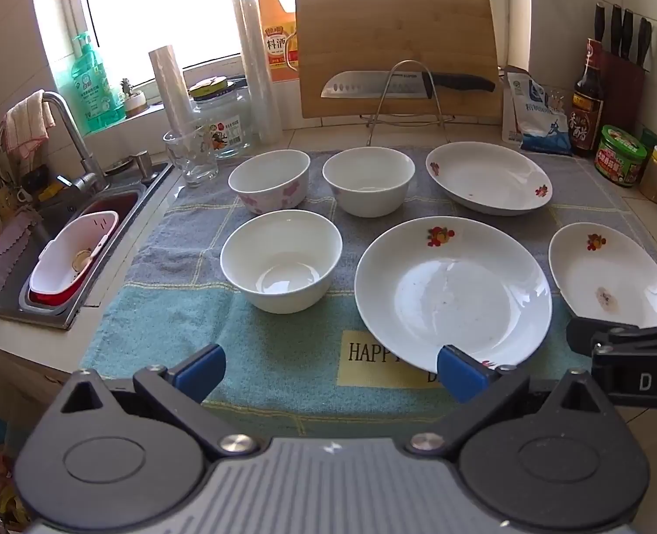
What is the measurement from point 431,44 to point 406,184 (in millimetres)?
316

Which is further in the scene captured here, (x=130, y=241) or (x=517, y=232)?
(x=130, y=241)

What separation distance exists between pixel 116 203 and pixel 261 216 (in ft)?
1.411

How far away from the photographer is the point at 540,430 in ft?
0.176

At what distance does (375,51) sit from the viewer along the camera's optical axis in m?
0.463

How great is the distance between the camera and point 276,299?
26.8 cm

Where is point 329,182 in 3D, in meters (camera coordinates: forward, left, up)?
(0.359, -0.001, 0.094)

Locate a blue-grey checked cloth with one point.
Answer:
(266, 383)

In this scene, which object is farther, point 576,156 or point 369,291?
point 576,156

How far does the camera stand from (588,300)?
25.8 centimetres

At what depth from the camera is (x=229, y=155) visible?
0.569 meters

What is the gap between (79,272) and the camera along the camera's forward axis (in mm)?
495

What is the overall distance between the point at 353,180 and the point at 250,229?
166 mm

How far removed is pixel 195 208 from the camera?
1.510 feet

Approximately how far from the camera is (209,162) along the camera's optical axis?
511 millimetres

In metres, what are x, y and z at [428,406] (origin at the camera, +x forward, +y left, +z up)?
(0.228, -0.077, -0.107)

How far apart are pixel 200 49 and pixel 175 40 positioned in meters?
0.079

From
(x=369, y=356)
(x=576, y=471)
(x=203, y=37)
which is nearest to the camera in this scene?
(x=576, y=471)
